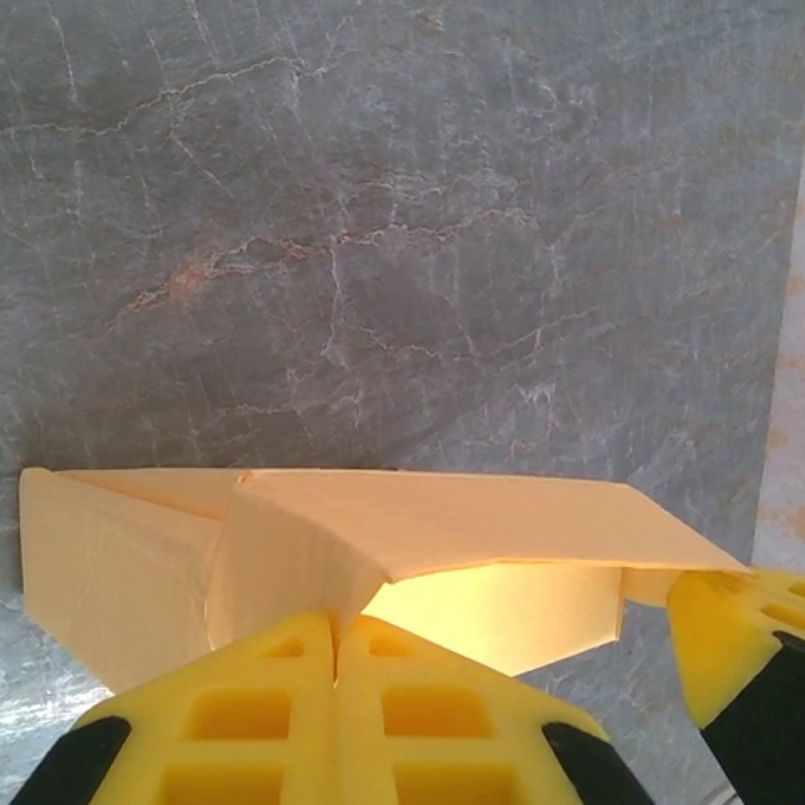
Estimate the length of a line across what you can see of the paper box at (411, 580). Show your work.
Actual span ≈ 18.7 cm
Edges: (23, 579), (671, 582)
Apparent span = √((671 − 23)² + (582 − 579)²) = 648 px
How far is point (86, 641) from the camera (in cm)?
16.2
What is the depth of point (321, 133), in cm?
24.0
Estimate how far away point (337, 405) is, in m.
0.258
